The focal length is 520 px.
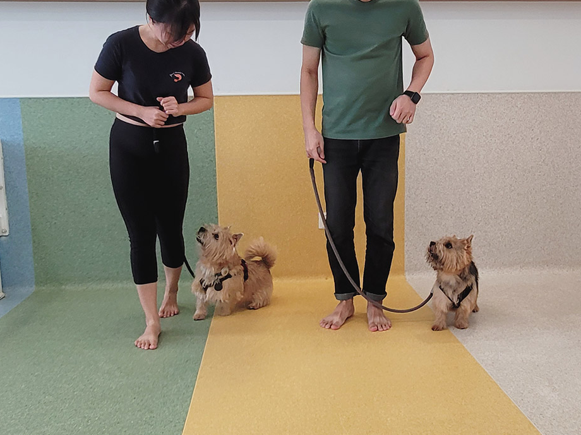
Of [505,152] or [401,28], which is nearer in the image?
[401,28]

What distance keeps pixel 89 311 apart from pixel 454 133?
6.33 ft

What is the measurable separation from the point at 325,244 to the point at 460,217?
0.71 m

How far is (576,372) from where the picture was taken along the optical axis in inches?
66.7

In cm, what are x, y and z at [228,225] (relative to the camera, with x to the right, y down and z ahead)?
(-30, 4, 251)

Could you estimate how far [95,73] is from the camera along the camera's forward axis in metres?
1.70

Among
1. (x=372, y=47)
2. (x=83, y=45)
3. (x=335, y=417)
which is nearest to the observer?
(x=335, y=417)

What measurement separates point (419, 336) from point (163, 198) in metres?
1.09

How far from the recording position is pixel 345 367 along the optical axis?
174 cm

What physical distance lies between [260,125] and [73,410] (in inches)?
59.4

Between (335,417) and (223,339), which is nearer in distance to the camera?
(335,417)

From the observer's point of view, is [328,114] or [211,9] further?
[211,9]

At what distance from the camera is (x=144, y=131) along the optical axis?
5.81ft

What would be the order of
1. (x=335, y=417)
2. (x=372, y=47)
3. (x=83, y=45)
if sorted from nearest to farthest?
1. (x=335, y=417)
2. (x=372, y=47)
3. (x=83, y=45)

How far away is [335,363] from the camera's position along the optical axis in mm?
1767

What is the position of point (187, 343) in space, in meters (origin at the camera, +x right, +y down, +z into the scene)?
(-0.38, 0.47, 1.94)

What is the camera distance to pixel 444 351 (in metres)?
1.85

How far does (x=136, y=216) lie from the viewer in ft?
5.96

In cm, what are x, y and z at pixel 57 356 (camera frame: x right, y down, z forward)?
(-82, 49, 185)

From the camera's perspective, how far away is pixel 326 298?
243 cm

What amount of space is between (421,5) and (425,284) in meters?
1.38

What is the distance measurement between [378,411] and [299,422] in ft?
0.74

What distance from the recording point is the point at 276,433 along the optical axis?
1.38 meters
